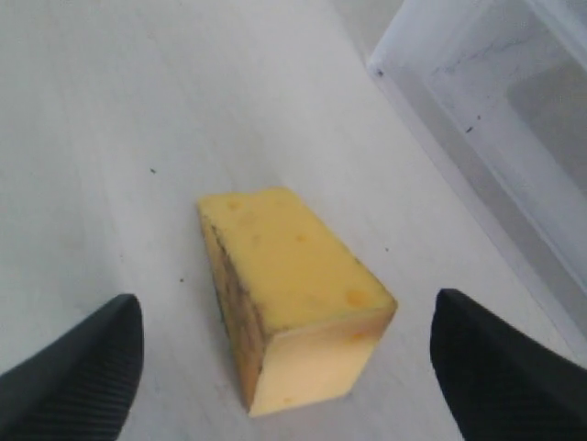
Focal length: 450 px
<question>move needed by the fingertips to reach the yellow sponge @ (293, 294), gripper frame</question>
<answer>0.1 cm right, 1.2 cm up, 0.6 cm back.</answer>
